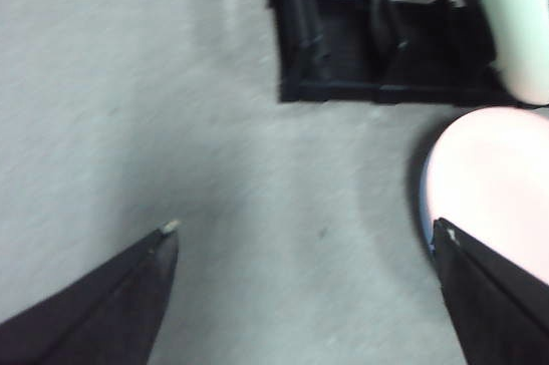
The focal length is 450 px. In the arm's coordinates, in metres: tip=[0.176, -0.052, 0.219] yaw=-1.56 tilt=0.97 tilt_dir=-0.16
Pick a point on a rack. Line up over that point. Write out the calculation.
Rack: pixel (364, 46)
Going straight down, the gripper lands at: (233, 348)
Gap right in the image ≈ 0.101 m
Gap up in the image ≈ 0.261 m
Image right, in the arm's axes = (cos(yaw), sin(yaw)) = (cos(-1.56), sin(-1.56)) = (0.011, -1.000)
Image up, in the arm's axes = (-sin(yaw), cos(yaw)) = (1.000, 0.011)
Move = gap right · image right + gap up · image up = 0.101 · (0.011, -1.000) + 0.261 · (1.000, 0.011) = (0.262, -0.098) m
Target = tip + move = (0.176, -0.052) + (0.262, -0.098) = (0.438, -0.150) m
Distance to move = √(0.262² + (-0.098)²) = 0.280 m
Lined up already (within 0.02 m)? 0.280 ≥ 0.02, so no
